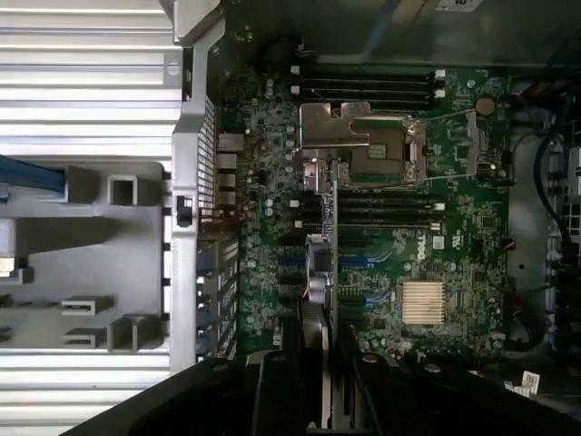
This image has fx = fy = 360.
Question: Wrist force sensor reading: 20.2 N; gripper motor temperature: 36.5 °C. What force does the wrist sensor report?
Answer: The wrist force sensor reports 20.2 N.

Question: Distance of the small finned heat sink at pixel 422,302 from the lens in m? Roughly is fine. Return JSON.
Answer: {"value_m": 0.37}

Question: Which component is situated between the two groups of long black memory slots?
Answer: The processor socket is situated between the two groups of memory slots.

Question: From the camera, how far is the spot at pixel 181,161 in m? Roughly is fine. Return JSON.
Answer: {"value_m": 0.22}

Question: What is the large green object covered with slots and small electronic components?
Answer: It is a computer motherboard.

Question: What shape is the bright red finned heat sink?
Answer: The finned heat sink is roughly square, but it is a pale beige or silver colour rather than bright red.

